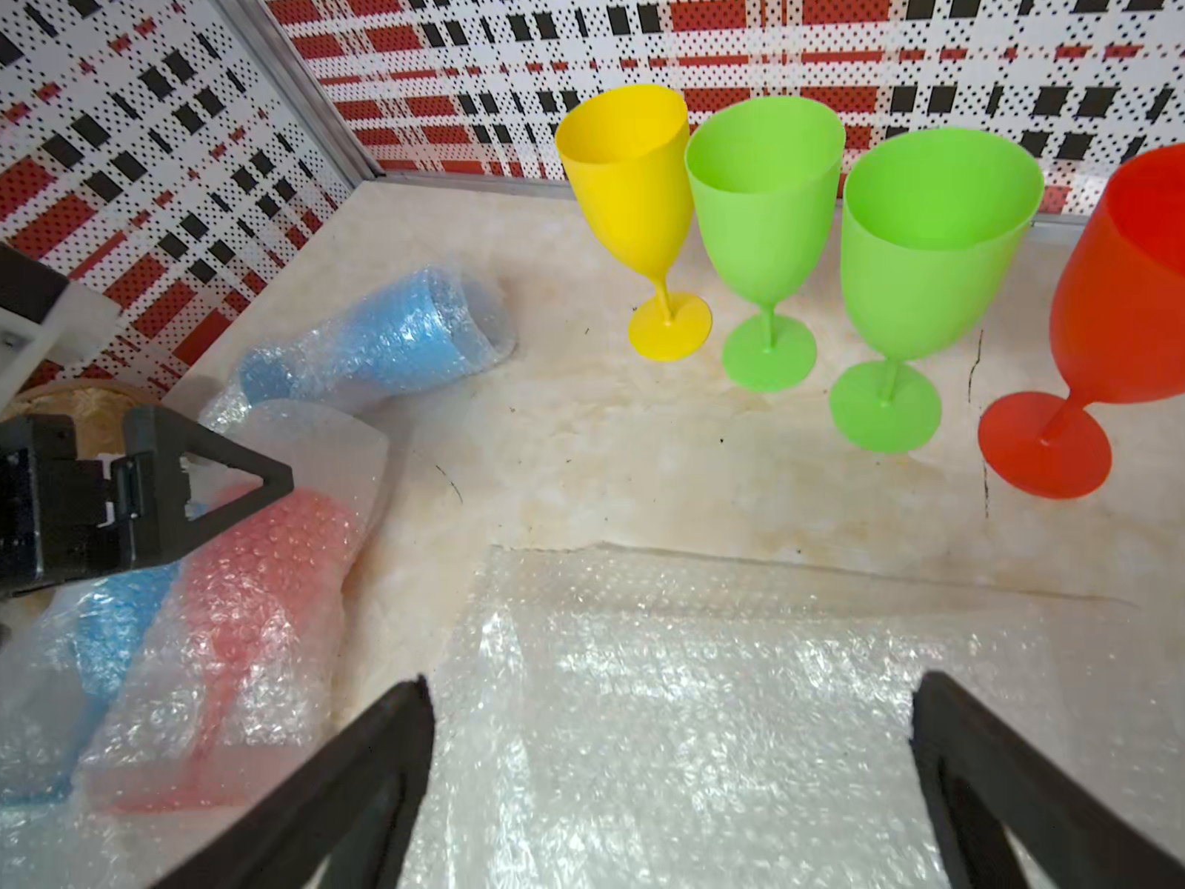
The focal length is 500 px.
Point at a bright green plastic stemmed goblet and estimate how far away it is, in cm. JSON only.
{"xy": [943, 190], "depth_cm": 25.6}
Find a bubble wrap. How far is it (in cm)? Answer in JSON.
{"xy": [429, 331], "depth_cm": 39.2}
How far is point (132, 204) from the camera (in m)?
0.515
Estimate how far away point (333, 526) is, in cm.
34.0
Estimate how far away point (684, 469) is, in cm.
37.1
